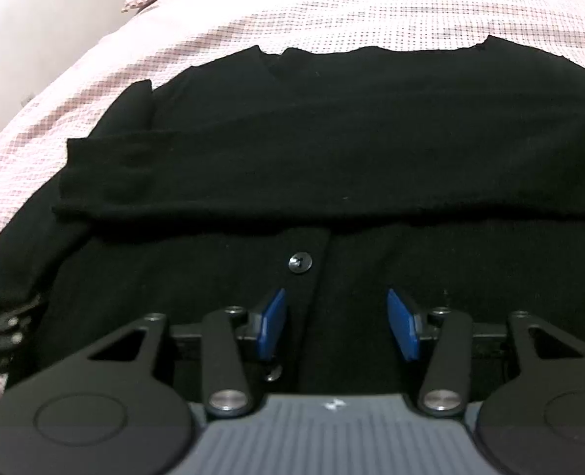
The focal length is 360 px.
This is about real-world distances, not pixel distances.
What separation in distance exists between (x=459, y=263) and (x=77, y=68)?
2.603 feet

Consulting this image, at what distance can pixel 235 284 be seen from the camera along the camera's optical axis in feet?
0.624

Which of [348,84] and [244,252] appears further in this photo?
[348,84]

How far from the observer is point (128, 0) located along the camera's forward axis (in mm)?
863

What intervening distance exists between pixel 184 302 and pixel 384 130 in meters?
0.169

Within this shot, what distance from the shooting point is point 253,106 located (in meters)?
0.297

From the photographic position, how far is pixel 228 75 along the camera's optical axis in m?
0.347

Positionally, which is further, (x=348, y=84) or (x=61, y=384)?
(x=348, y=84)

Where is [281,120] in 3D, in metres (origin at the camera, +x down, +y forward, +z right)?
(-0.090, 0.272, -0.009)

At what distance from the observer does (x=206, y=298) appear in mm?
190

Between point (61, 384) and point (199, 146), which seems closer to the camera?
point (61, 384)

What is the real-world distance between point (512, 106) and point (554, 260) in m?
0.136

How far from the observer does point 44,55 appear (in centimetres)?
134.7

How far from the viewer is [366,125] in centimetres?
24.4

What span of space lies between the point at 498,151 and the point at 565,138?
0.174ft

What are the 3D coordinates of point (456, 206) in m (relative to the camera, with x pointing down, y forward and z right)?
(-0.016, 0.179, 0.087)

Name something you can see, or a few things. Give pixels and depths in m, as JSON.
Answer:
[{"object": "black buttoned cardigan", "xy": [379, 160], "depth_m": 0.219}, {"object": "button placket", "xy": [300, 261], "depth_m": 0.186}]

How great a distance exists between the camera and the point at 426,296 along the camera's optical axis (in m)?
0.158
